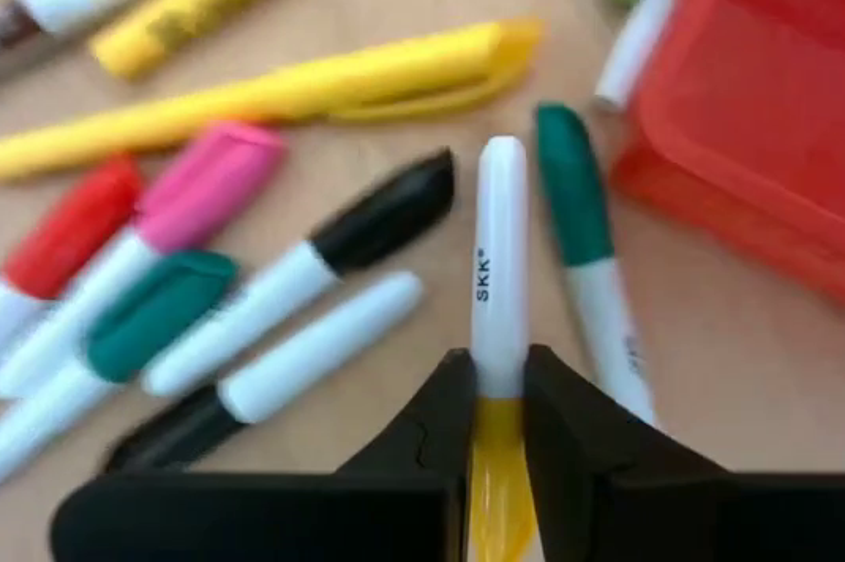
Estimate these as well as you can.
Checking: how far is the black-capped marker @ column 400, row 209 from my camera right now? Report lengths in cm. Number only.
11.6
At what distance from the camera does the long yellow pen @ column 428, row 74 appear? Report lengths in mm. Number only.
117
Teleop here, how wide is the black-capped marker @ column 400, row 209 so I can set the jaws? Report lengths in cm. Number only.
1.2
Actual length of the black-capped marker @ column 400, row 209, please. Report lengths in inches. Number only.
3.5
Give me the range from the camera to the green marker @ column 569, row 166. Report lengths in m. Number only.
0.118
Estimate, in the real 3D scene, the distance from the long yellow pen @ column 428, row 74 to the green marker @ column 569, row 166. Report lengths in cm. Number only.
3.8
